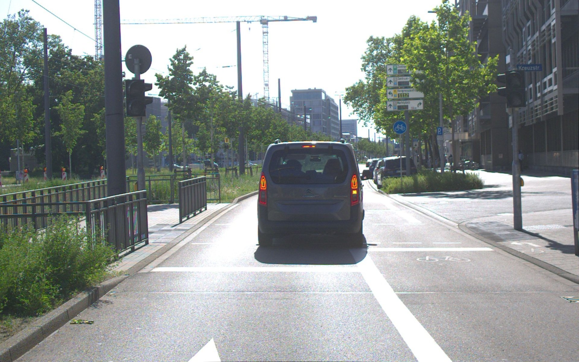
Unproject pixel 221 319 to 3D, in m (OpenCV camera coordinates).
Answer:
(-0.63, 1.36, 9.94)

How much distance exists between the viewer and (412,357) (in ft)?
26.7

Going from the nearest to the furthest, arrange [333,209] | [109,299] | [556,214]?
[109,299]
[333,209]
[556,214]

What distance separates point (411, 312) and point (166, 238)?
941 centimetres

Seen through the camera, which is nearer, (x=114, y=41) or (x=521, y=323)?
(x=521, y=323)

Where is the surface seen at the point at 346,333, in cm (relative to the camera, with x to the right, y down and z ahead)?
(52, 138, 920)

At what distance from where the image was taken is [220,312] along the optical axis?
10.5 metres

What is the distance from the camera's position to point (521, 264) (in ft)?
48.3

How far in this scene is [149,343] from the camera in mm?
8684

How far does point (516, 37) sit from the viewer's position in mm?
79964

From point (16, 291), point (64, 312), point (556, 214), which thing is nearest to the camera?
point (16, 291)

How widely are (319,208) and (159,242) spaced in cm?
324

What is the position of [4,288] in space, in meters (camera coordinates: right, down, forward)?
(-2.33, 0.91, 8.50)

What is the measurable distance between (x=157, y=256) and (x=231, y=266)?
2066 mm

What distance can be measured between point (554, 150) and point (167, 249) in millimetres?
56634

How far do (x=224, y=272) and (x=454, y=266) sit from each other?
130 inches

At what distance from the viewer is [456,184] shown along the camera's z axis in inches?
1780

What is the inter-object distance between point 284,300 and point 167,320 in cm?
170

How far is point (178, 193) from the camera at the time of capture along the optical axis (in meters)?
34.8

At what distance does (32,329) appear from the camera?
8.99m

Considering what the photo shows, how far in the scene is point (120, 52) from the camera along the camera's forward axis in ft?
57.8

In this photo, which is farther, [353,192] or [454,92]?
[454,92]

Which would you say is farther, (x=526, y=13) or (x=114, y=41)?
(x=526, y=13)
